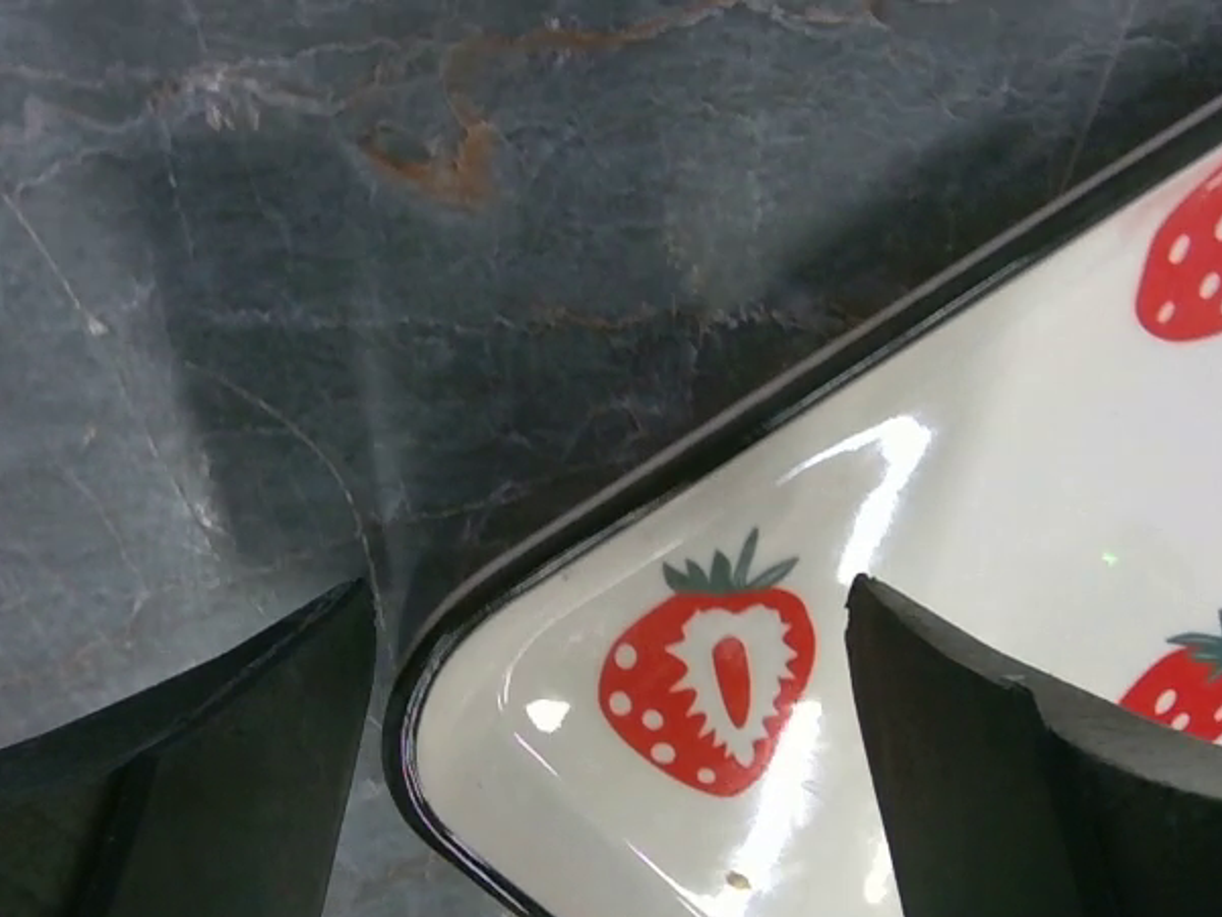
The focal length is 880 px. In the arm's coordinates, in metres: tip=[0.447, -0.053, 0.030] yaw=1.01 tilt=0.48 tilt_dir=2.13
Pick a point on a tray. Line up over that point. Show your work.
Tray: pixel (1145, 466)
Going straight down, the gripper lands at: (604, 581)
Error right in the picture ≈ 0.119 m
Error up in the picture ≈ 0.006 m
Picture right, in the arm's axes = (cos(yaw), sin(yaw)) = (cos(1.01), sin(1.01)) = (0.532, 0.847)
Picture up, in the arm's axes = (-sin(yaw), cos(yaw)) = (-0.847, 0.532)
Move = error right * picture right + error up * picture up = 0.119 * (0.532, 0.847) + 0.006 * (-0.847, 0.532) = (0.058, 0.104) m
Target = tip + move = (0.447, -0.053) + (0.058, 0.104) = (0.505, 0.051) m
Distance to move = sqrt(0.058^2 + 0.104^2) = 0.119 m
Lined up before moving (within 0.02 m)? 0.119 >= 0.02, so no
